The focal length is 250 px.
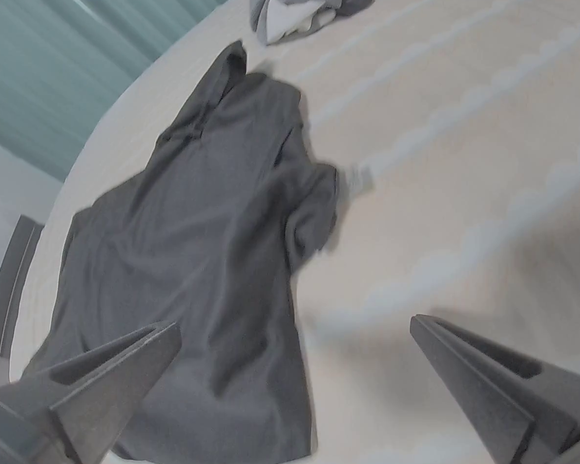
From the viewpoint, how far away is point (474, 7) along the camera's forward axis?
14.6 cm

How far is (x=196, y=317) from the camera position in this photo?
0.581ft

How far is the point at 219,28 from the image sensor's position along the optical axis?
56.4 centimetres

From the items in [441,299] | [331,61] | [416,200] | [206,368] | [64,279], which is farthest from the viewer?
[64,279]

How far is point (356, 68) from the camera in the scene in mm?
195

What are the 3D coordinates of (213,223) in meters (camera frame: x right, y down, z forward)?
(-0.064, -0.006, 0.207)

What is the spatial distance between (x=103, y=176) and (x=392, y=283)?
2.074 ft

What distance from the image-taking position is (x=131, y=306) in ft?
0.752

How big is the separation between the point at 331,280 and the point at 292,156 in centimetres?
9.8

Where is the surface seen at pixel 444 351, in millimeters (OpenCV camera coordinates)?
(50, 40, 72)

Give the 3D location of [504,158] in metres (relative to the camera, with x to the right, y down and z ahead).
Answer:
(0.118, -0.037, 0.109)

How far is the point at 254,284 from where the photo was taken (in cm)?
15.3

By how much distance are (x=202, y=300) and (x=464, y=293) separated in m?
0.165

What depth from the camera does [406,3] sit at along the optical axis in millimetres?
196

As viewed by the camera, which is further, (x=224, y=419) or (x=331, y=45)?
(x=331, y=45)

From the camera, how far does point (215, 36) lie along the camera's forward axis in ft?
1.710

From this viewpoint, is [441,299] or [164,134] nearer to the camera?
[441,299]

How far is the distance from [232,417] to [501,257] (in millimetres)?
166

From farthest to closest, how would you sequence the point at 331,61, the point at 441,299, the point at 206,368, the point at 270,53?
the point at 270,53, the point at 331,61, the point at 206,368, the point at 441,299

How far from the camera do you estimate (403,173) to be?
0.458 feet

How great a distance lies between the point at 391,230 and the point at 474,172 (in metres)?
0.057

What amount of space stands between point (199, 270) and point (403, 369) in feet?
0.510
